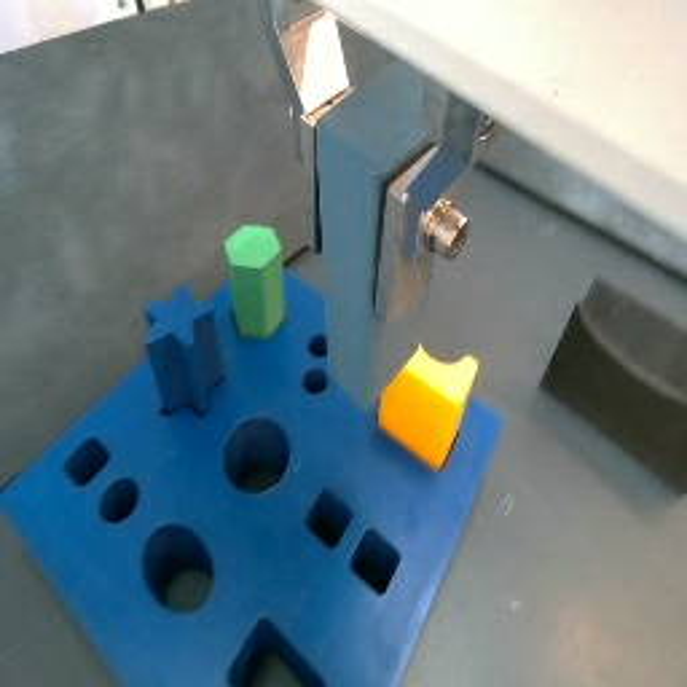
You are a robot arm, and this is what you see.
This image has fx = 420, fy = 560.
Prompt: distance pixel (55, 52) and pixel (602, 527)
(Unit: inches) Answer in a sentence.
Response: They're about 19.6 inches apart.

Prompt: Depth reading at pixel (65, 199) in inches? Tell me briefly.
Response: Estimated at 12.9 inches.

Prompt: is the camera less than 20 inches away from pixel (162, 210)
Return a boolean.
Response: true

Prompt: I need to know if pixel (288, 535) is closer than 20 inches to the camera. Return a boolean.
Response: true

Prompt: Determine whether pixel (602, 527) or pixel (438, 173) is closer to the camera. Tell me briefly.
Response: Looks like pixel (438, 173).

Prompt: For this image, determine the depth of pixel (55, 52). (Unit: inches) Tell me briefly.
Response: About 12.9 inches.

